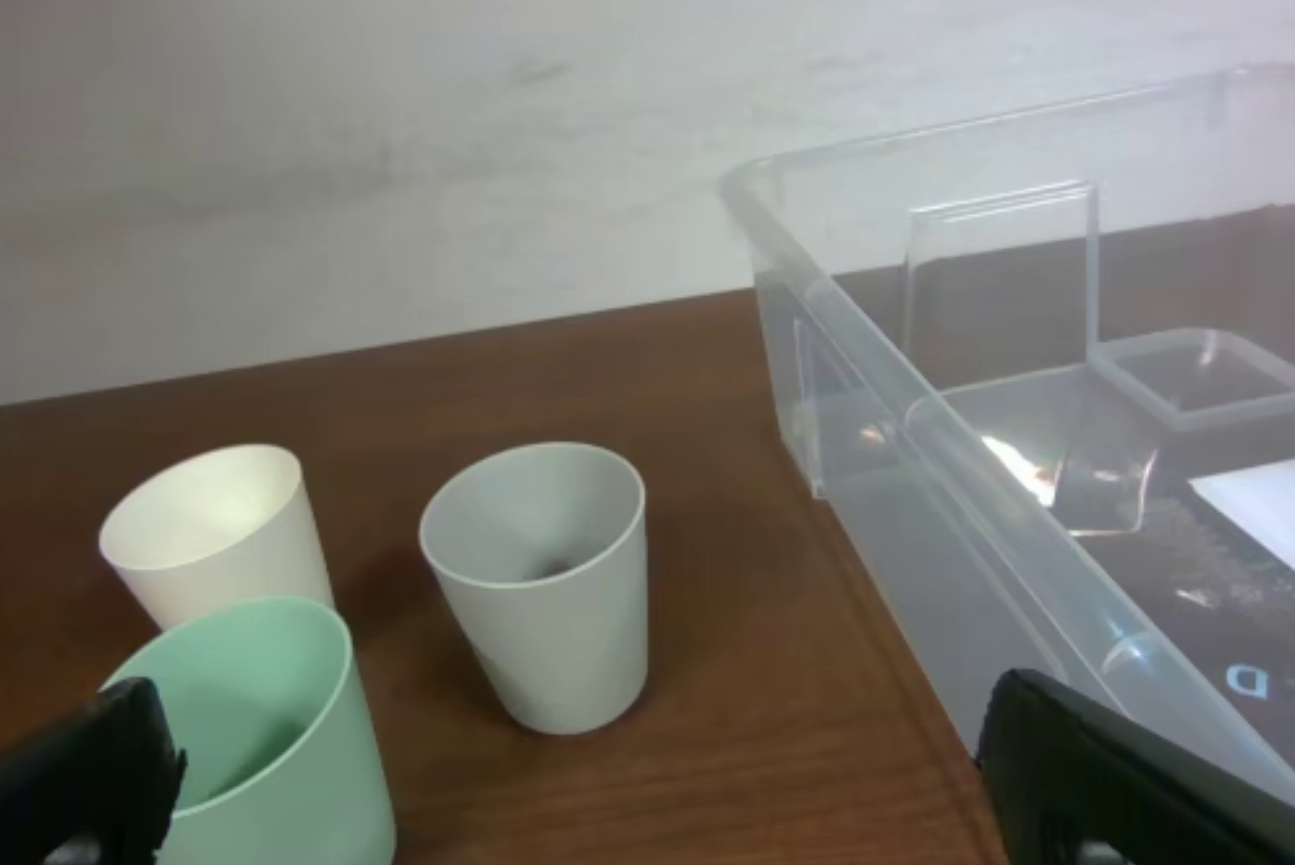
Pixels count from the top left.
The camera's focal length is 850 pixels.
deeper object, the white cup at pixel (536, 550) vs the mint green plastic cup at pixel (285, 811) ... the white cup
